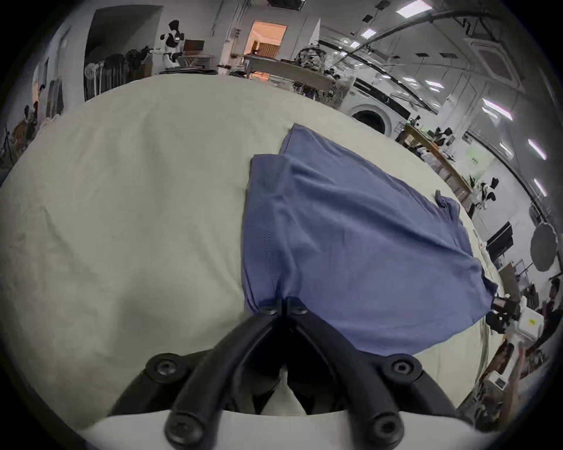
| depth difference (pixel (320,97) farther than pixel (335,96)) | 7.4 inches |
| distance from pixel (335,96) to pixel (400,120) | 23.7 inches |
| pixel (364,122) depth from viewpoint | 44.9 inches |
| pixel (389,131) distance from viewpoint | 44.2 inches |
